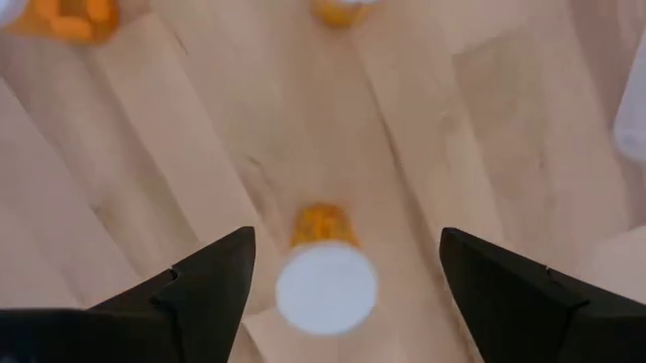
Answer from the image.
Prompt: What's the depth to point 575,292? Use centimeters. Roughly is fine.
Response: It's 6 cm away.

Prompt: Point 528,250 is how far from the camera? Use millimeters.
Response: Looks like 219 mm.

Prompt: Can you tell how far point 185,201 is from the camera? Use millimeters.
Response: It's 202 mm away.

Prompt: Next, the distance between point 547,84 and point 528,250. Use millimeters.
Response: Approximately 107 mm.

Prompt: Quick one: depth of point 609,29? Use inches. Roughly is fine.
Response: Maybe 7 in.

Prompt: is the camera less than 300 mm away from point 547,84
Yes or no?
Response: yes

